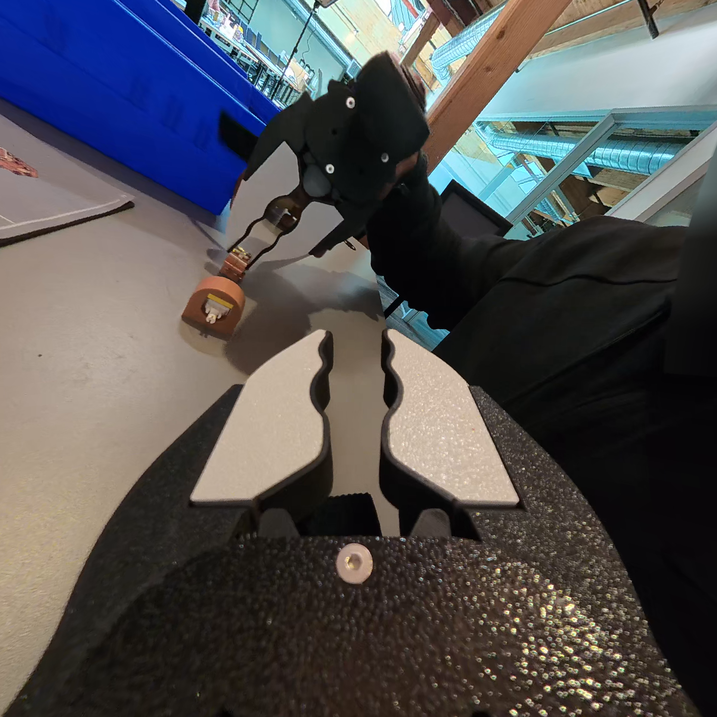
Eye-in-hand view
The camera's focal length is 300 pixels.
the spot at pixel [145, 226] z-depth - 23.3 cm
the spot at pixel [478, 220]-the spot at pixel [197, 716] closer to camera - The spot at pixel [197, 716]
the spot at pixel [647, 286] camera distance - 26.7 cm
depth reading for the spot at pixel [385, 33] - 467.8 cm
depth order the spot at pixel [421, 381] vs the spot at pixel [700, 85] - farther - The spot at pixel [700, 85]
